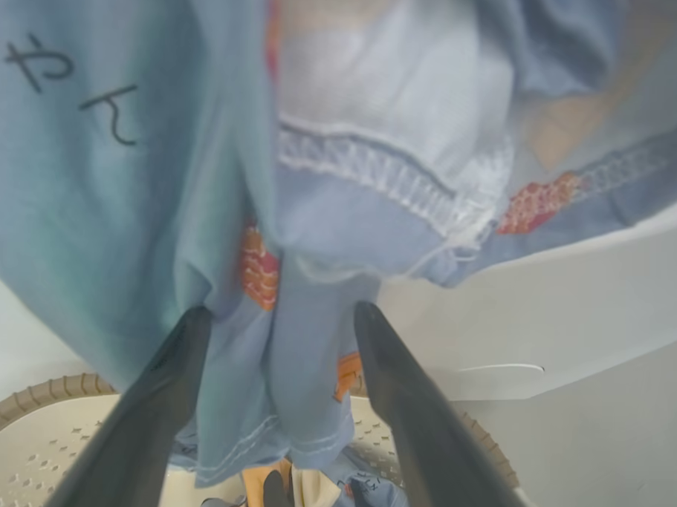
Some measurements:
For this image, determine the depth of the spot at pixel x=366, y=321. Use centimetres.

9.5

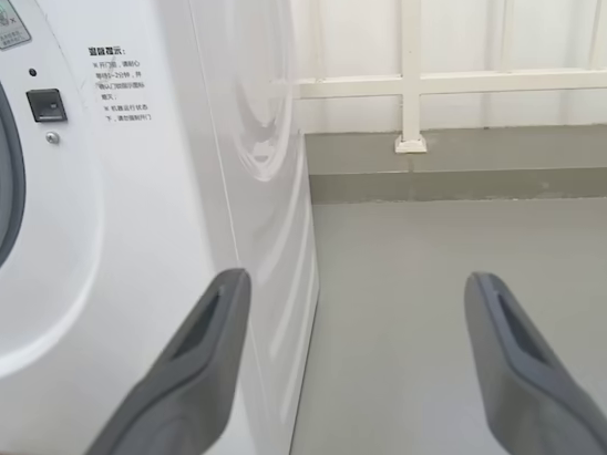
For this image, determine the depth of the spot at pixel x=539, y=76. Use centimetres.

108.8

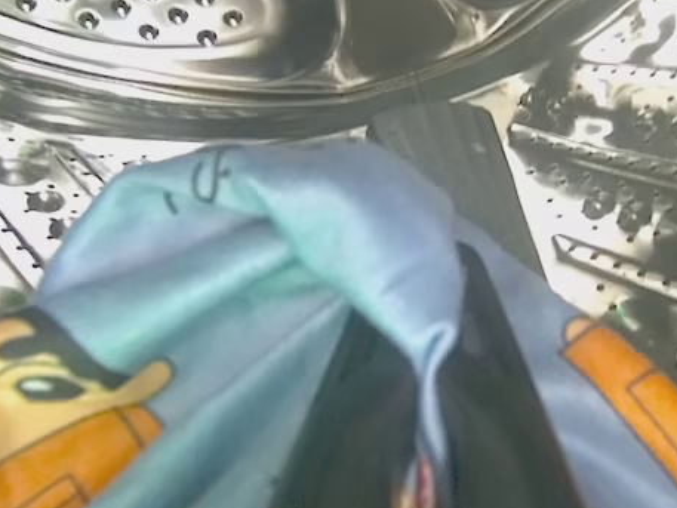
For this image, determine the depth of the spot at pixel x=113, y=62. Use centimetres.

35.7

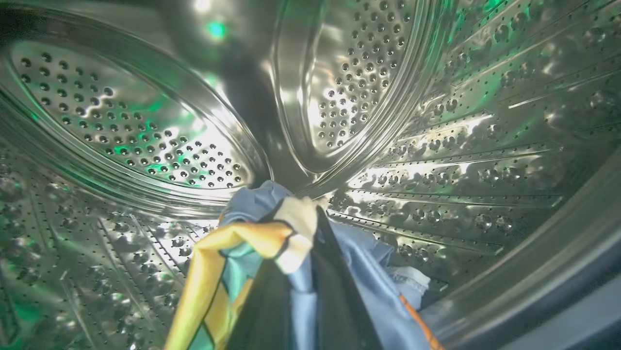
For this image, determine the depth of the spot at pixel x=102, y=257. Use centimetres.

24.7

